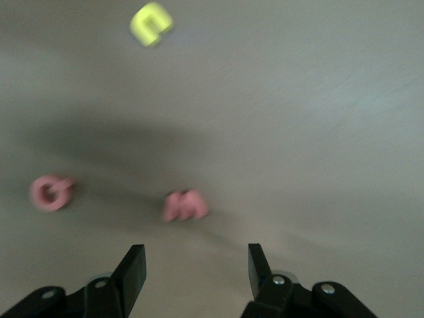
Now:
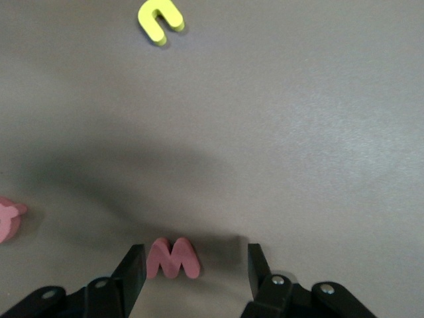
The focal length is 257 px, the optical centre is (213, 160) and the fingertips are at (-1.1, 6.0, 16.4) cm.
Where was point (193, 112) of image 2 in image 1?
[182, 97]
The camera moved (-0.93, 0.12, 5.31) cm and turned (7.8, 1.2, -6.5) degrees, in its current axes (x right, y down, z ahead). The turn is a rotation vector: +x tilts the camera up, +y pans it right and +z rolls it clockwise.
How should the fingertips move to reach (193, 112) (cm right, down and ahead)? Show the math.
Same point in image 1: (182, 97)
Lens distortion: small, but the parallax is too slight for a reliable depth
Depth by eye ≈ 16.7 cm
Right of the camera = (x - centre x) · depth / focal length = (193 - 213) · 16.7 / 257 = -1.3 cm
Down from the camera = (y - centre y) · depth / focal length = (112 - 160) · 16.7 / 257 = -3.1 cm
From the fingertips = (right, down, depth) - fingertips = (-1.3, -3.1, 16.7) - (-1.1, 6.0, 16.4) = (-0.2, -9.1, 0.3) cm
If I closed now, would that point be between the fingertips? no
